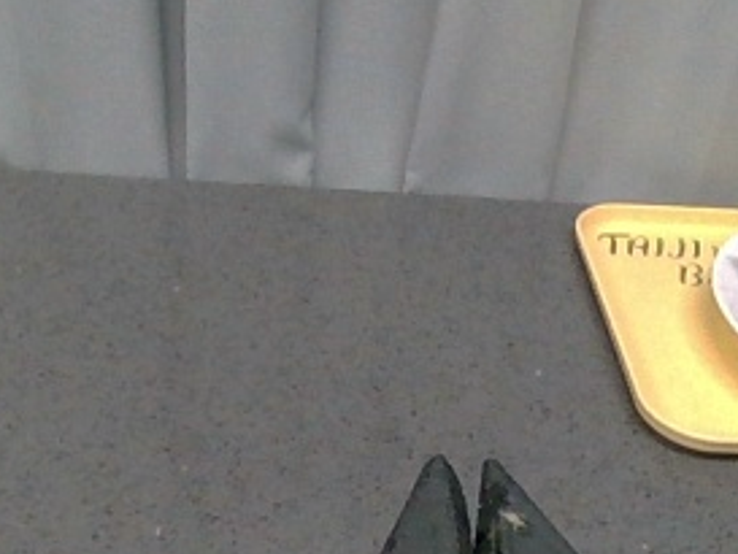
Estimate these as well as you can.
[INFO] sensor-to-pixel 287,31 distance: 66 cm.
[INFO] pixel 120,493 depth estimate: 46 cm.
[INFO] camera depth of pixel 685,301: 62 cm.
[INFO] camera range to pixel 247,177: 72 cm.
[INFO] pixel 247,177–pixel 120,493 distance: 31 cm.
